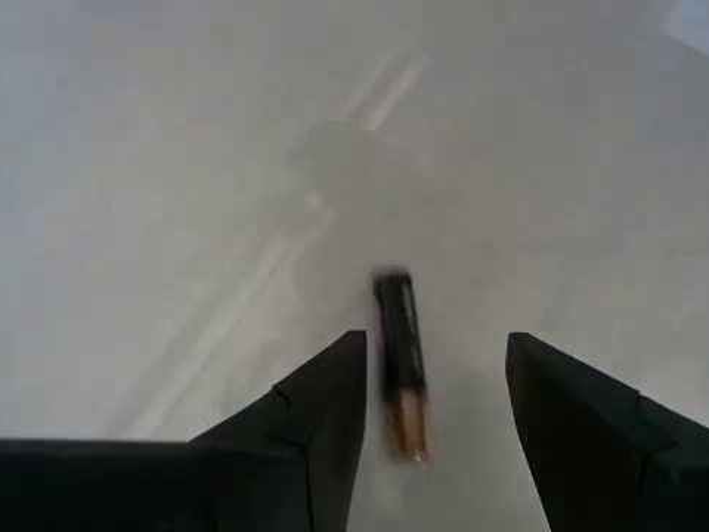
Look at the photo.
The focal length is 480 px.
For this photo, is the spot at (x=112, y=461) or the spot at (x=79, y=421) closer to the camera? spot at (x=112, y=461)
The spot at (x=5, y=96) closer than the spot at (x=519, y=418)? (yes/no) no
What's the range from the camera to the spot at (x=234, y=318)? In m, please. 0.121
